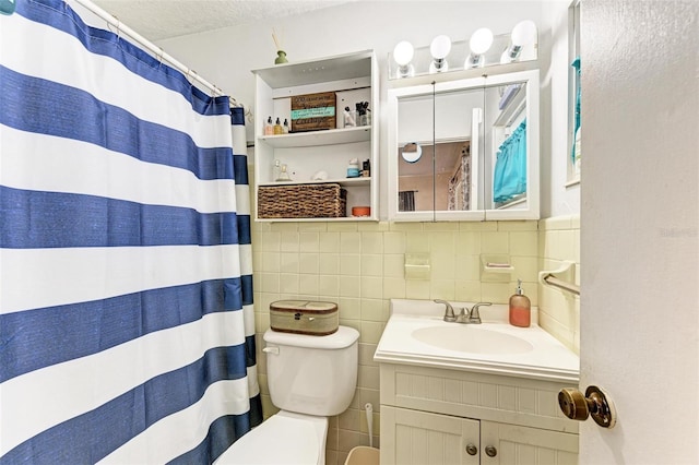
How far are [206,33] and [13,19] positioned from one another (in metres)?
1.09

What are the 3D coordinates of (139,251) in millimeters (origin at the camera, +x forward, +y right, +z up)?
(1012, -724, -66)

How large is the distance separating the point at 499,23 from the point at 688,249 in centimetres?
137

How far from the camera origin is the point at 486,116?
125 centimetres

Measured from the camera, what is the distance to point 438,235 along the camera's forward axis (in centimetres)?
134

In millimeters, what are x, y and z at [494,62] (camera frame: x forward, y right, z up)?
(1222, 602, 707)

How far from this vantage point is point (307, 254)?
1494 millimetres

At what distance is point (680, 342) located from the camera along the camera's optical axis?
1.05 ft

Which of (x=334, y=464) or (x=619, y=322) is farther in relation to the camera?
(x=334, y=464)

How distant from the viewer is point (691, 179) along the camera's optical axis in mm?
305

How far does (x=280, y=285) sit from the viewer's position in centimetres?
153

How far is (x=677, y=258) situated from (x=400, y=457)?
942 millimetres

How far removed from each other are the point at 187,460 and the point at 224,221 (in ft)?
3.16

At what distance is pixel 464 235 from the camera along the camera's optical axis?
1.31 meters

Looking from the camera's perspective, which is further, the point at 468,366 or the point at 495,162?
the point at 495,162

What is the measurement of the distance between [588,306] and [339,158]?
1187 mm

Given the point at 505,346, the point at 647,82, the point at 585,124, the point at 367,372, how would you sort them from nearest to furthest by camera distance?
1. the point at 647,82
2. the point at 585,124
3. the point at 505,346
4. the point at 367,372

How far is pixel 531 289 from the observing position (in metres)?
1.24

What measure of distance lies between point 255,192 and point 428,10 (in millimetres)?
1172

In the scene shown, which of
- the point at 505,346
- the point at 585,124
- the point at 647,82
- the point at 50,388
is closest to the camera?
the point at 647,82

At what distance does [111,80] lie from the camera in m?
0.94

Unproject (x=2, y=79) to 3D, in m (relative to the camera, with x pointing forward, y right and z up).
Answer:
(0.70, -0.83, 0.37)
